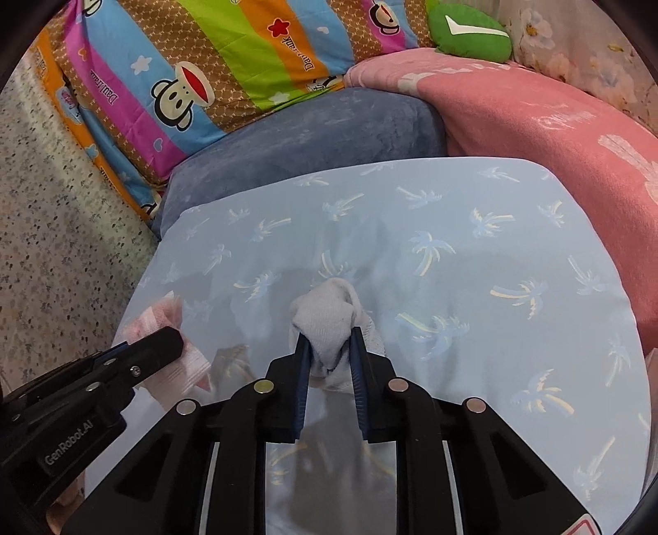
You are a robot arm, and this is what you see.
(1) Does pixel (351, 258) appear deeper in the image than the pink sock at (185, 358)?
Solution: yes
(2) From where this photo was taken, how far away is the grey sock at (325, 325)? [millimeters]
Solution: 109mm
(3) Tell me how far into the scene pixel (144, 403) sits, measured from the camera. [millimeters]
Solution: 205mm
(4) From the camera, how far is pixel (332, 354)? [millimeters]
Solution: 108mm
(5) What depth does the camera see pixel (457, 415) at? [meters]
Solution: 0.067m
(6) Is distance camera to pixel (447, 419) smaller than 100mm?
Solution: yes
